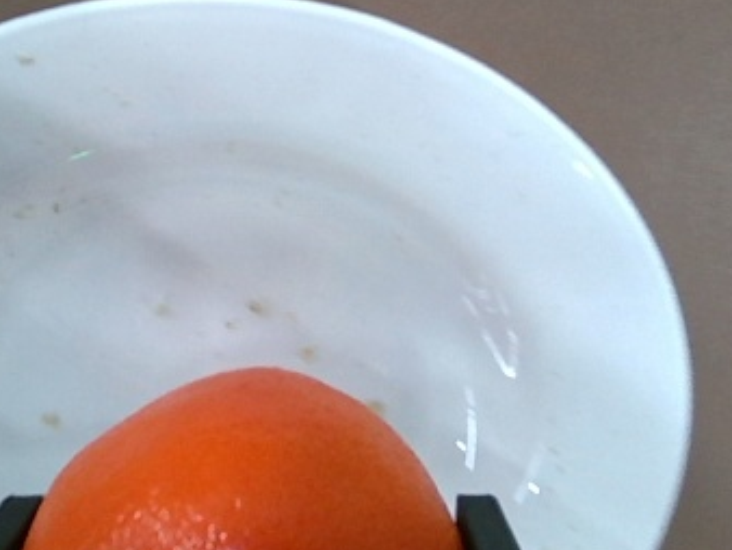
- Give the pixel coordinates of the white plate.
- (x=165, y=178)
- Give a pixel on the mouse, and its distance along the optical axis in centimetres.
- no mouse visible
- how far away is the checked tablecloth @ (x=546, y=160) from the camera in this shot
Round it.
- no checked tablecloth in this image
